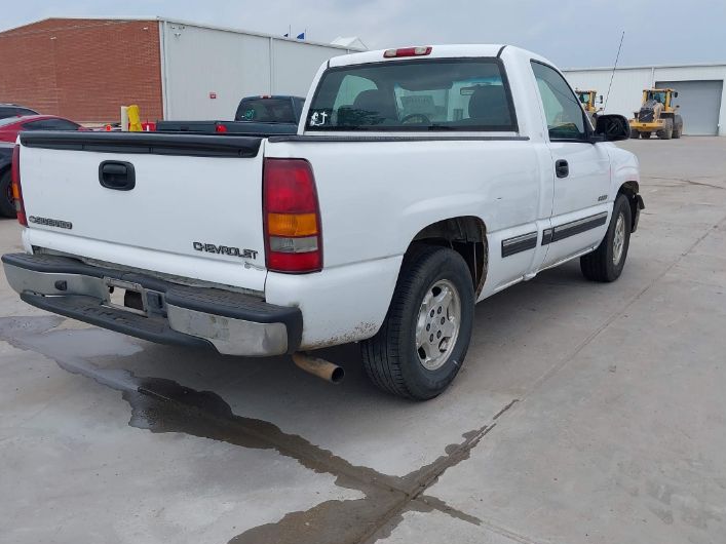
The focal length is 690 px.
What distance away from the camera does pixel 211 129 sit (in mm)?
6346

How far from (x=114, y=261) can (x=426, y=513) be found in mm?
1868

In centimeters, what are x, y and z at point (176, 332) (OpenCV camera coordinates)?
(-83, 27, 301)

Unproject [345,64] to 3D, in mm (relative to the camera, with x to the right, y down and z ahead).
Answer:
(-128, -1523, 4995)

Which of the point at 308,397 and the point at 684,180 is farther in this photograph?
the point at 684,180

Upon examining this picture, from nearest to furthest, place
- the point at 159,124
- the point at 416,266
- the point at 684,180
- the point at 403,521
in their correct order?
the point at 403,521 → the point at 416,266 → the point at 159,124 → the point at 684,180

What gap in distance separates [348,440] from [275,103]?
10.8 meters

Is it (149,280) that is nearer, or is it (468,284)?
(149,280)

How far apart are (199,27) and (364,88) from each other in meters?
26.1

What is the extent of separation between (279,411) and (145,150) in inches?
58.9

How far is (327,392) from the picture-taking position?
3842 millimetres

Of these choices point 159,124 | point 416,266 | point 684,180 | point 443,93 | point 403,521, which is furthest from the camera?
point 684,180

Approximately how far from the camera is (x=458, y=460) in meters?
3.12

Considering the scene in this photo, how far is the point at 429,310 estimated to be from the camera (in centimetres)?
357

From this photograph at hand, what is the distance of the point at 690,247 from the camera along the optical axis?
799cm

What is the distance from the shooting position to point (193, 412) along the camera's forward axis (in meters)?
3.58

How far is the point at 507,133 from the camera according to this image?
4.33 m

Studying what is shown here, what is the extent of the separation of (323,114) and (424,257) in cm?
202

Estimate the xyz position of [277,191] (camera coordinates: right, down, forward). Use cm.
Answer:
(-34, -32, 271)

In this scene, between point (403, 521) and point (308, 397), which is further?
point (308, 397)

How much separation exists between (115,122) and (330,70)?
2760 cm

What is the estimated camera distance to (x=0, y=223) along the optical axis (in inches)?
361

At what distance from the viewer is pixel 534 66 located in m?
4.75
